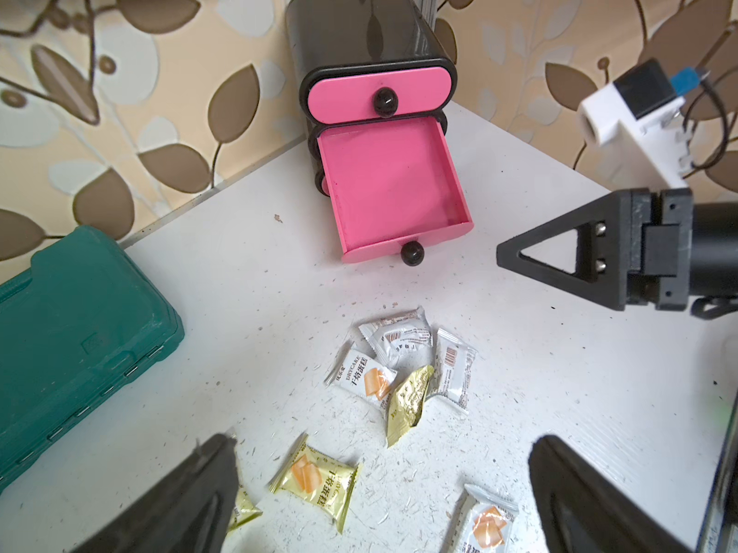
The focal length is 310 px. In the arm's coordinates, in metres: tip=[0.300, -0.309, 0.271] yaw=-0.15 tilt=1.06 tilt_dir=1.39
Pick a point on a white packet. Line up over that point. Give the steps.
White packet: pixel (487, 515)
Where the gripper would land: (373, 482)
Gap right in the picture ≈ 0.107 m
Gap up in the picture ≈ -0.025 m
Picture right, in the arm's axes = (cos(yaw), sin(yaw)) = (cos(-0.15), sin(-0.15)) = (0.989, -0.149)
Picture up, in the arm's axes = (-sin(yaw), cos(yaw)) = (0.149, 0.989)
Move = gap right × picture right + gap up × picture up = 0.107 × (0.989, -0.149) + (-0.025) × (0.149, 0.989) = (0.102, -0.041) m
Target = tip + move = (0.300, -0.309) + (0.102, -0.041) = (0.402, -0.350) m
Length of the move = √(0.102² + (-0.041)²) = 0.110 m
Lined up before moving (within 0.02 m)? 0.110 ≥ 0.02, so no
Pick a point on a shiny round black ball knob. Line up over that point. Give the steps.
Shiny round black ball knob: pixel (385, 100)
Where the gripper would land: (373, 482)
Gap right in the picture ≈ 0.007 m
Gap up in the picture ≈ 0.358 m
Picture right, in the arm's axes = (cos(yaw), sin(yaw)) = (cos(-0.15), sin(-0.15)) = (0.989, -0.149)
Picture up, in the arm's axes = (-sin(yaw), cos(yaw)) = (0.149, 0.989)
Move = gap right × picture right + gap up × picture up = 0.007 × (0.989, -0.149) + 0.358 × (0.149, 0.989) = (0.060, 0.353) m
Target = tip + move = (0.300, -0.309) + (0.060, 0.353) = (0.360, 0.044) m
Length of the move = √(0.060² + 0.353²) = 0.358 m
Lined up before moving (within 0.02 m)? 0.358 ≥ 0.02, so no
